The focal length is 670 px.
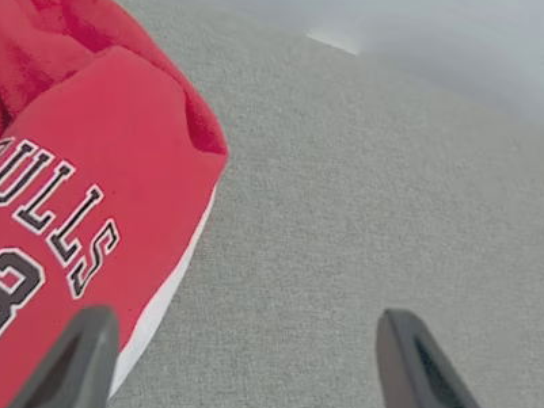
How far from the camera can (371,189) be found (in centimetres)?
38.3

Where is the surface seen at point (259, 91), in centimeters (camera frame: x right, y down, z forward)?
(-0.8, -6.2, 38.0)

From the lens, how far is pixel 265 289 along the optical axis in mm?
307

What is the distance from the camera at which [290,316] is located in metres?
0.307

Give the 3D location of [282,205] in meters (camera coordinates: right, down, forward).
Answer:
(0.005, 0.001, 0.340)

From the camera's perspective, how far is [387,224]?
0.374 metres

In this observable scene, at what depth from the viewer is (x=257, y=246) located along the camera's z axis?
0.319 metres

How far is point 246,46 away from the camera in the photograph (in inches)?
15.55

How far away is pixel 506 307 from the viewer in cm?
39.2

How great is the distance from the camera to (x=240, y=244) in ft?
1.030

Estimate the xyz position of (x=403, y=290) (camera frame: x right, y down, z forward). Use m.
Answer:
(0.069, 0.046, 0.352)

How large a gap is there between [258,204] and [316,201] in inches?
1.48

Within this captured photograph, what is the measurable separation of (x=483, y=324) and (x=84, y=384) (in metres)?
0.324

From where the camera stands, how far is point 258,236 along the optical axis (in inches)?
12.66
